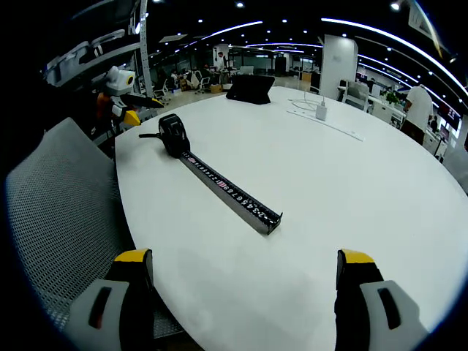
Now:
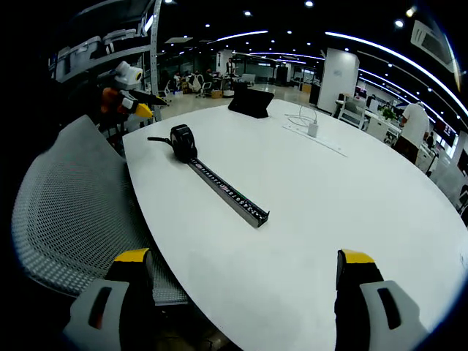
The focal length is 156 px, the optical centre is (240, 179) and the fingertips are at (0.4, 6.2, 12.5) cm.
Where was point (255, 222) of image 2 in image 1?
[264, 229]
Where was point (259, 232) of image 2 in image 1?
[269, 239]
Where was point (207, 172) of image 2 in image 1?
[201, 166]
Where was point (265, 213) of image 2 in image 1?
[276, 216]
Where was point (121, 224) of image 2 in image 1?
[107, 236]
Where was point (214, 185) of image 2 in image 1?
[210, 181]
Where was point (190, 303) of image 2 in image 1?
[182, 332]
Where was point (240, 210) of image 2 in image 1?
[244, 212]
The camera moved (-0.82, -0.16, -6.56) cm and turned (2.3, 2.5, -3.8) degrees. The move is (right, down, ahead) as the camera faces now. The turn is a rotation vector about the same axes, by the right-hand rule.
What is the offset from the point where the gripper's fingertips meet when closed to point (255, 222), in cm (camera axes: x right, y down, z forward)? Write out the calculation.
In image 1: (264, 229)
Lens distortion: small
Without the rotation = (264, 229) rotated by (-2.3, -2.5, 3.8) degrees = (254, 237)
Shift in y = 237 - 222 = 15 px
Pixels from centre = 237 - 179 = 58 px
Depth = (focal length * move down - pixels from centre * move ahead) / shift = (156 * (-0.16) - 58 * (-6.56)) / 15 = (-24.96 - (-380.48)) / 15 = 355.52 / 15 = 23.7 cm
Right of the camera: about 2.4 cm
Down from the camera: about 6.8 cm
From the fingertips = (right, down, depth) - fingertips = (2.4, 6.8, 23.7) - (0.4, 6.2, 12.5) = (2.0, 0.6, 11.2) cm
If I closed now, would that point be between the fingertips? no
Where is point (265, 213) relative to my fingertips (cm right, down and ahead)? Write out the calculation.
In image 1: (276, 216)
Lens distortion: small
Without the rotation = (276, 216) rotated by (-2.3, -2.5, 3.8) degrees = (267, 224)
Shift in y = 224 - 213 = 11 px
Pixels from centre = 224 - 179 = 45 px
Depth = (focal length * move down - pixels from centre * move ahead) / shift = (156 * (-0.16) - 45 * (-6.56)) / 11 = (-24.96 - (-295.2)) / 11 = 270.24 / 11 = 24.6 cm
Right of the camera: about 4.0 cm
Down from the camera: about 5.5 cm
From the fingertips = (right, down, depth) - fingertips = (4.0, 5.5, 24.6) - (0.4, 6.2, 12.5) = (3.6, -0.7, 12.1) cm
If I closed now, would that point be between the fingertips? no
